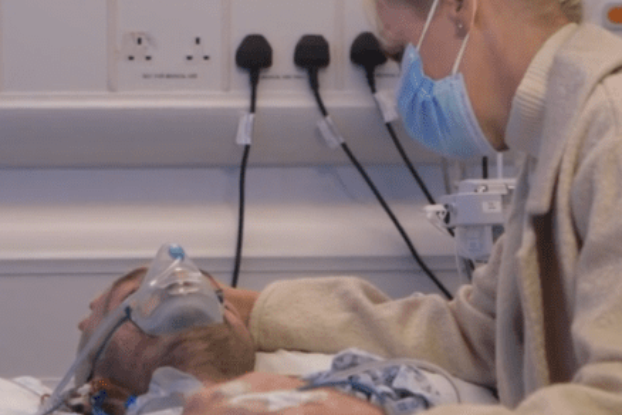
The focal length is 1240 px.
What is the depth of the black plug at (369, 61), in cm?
282.8
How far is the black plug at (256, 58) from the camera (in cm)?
281.4
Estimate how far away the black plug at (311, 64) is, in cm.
282.2
